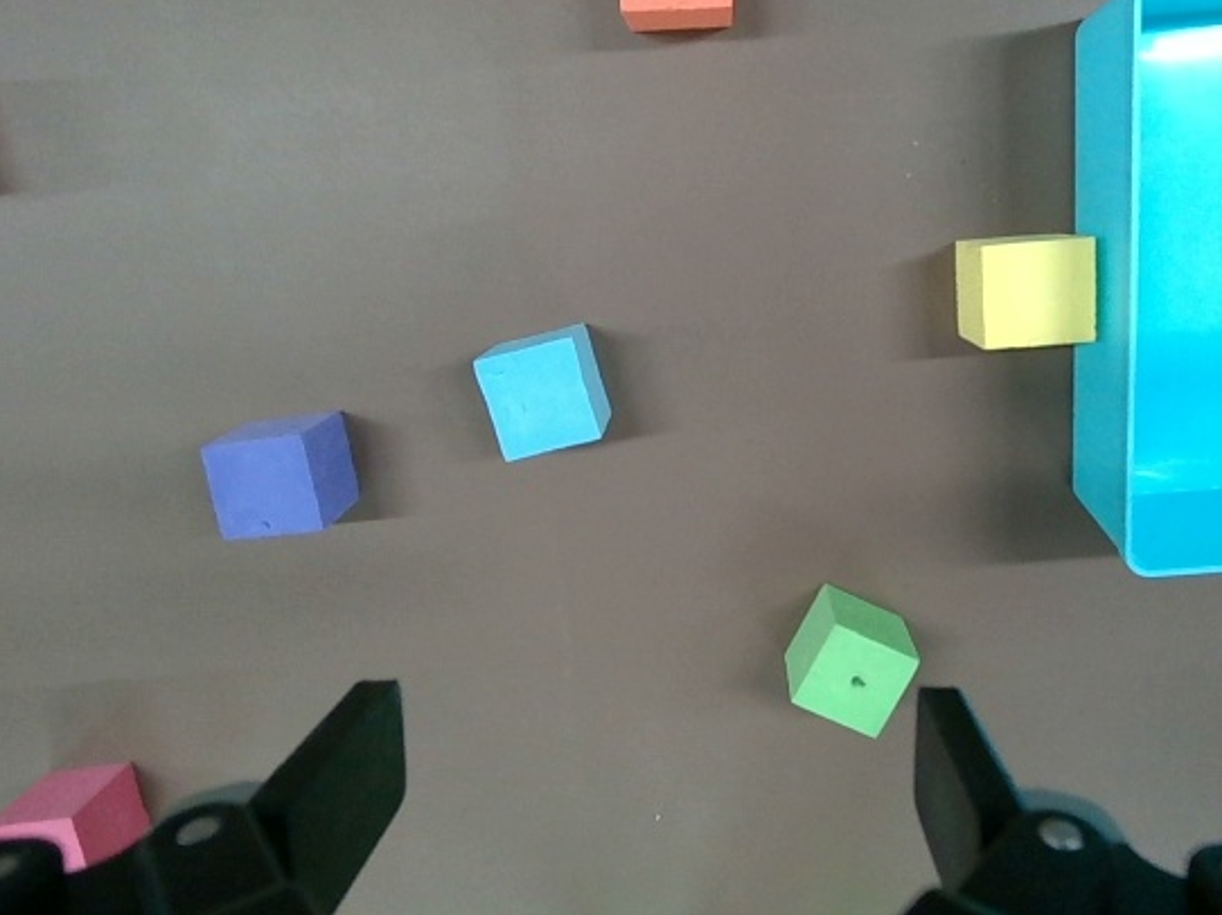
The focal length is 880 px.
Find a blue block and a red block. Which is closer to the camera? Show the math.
Blue block: pixel (542, 384), depth ≈ 49.9 cm
Red block: pixel (91, 812), depth ≈ 56.6 cm
Depths: 49.9 < 56.6
Closer to the camera: blue block
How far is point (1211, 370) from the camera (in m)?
0.557
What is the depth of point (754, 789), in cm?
62.1
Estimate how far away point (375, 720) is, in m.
0.138
